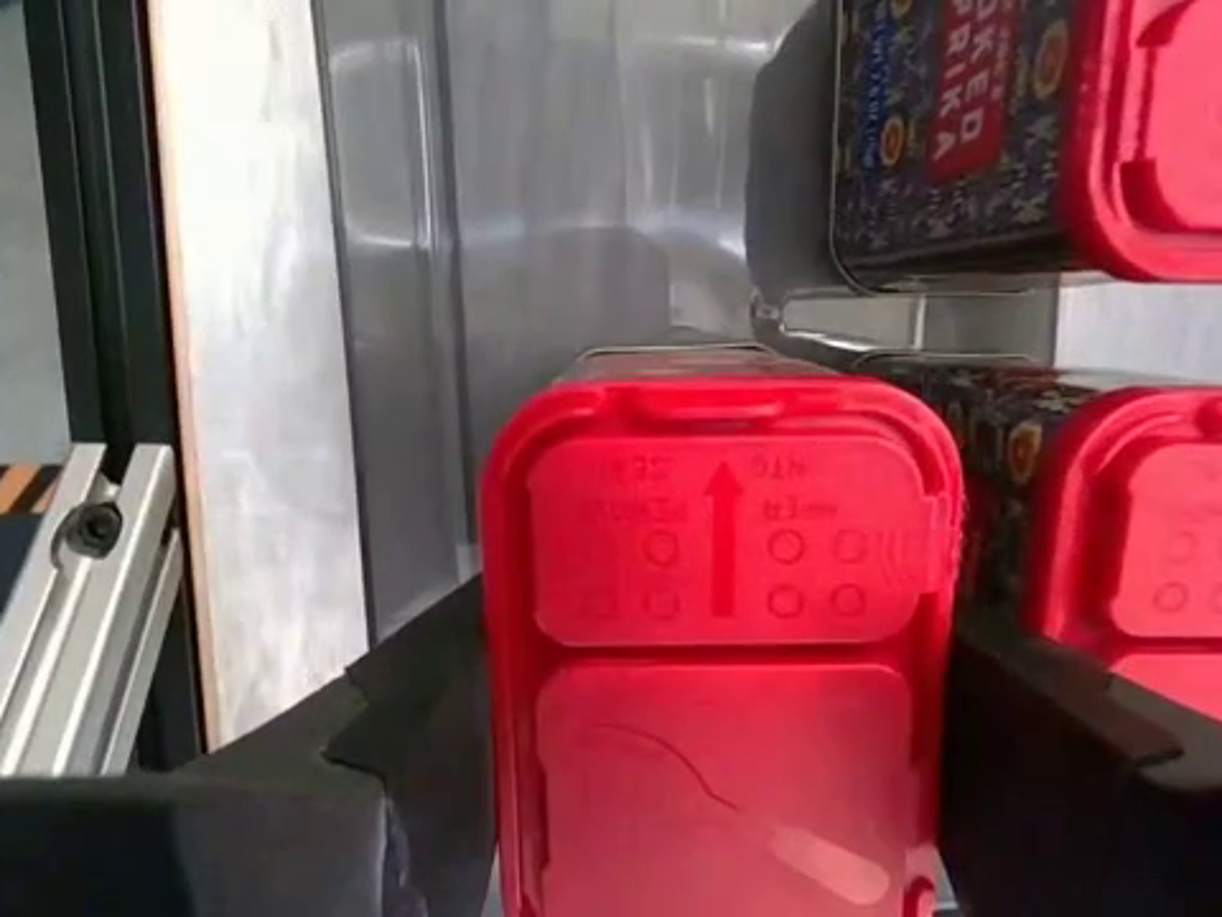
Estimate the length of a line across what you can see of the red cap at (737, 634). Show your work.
Physical size ≈ 4.4 cm
Opposite edges: (490, 634), (945, 634)
Apparent size = 945 - 490 = 455 px
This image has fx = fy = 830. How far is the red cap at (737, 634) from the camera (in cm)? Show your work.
Distance = focal length · physical size / apparent size = 830 · 4.4 / 455 = 8.0 cm
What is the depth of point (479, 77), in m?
0.150
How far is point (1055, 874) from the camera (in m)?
0.068
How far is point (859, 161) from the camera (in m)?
0.146
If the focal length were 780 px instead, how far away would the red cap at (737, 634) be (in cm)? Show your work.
Distance = focal length · physical size / apparent size = 780 · 4.4 / 455 = 7.5 cm
